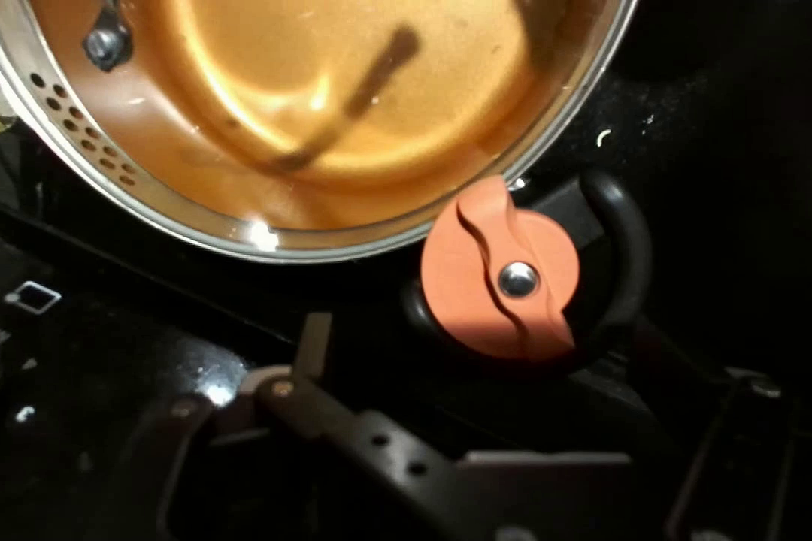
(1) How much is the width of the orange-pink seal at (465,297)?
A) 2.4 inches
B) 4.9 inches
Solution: A
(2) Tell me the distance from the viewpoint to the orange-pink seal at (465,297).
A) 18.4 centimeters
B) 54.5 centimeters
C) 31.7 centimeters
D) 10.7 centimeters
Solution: A
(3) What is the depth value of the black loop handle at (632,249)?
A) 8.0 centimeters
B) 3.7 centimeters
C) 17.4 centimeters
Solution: C
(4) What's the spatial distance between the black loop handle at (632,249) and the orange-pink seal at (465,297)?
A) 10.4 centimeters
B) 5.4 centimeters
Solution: B
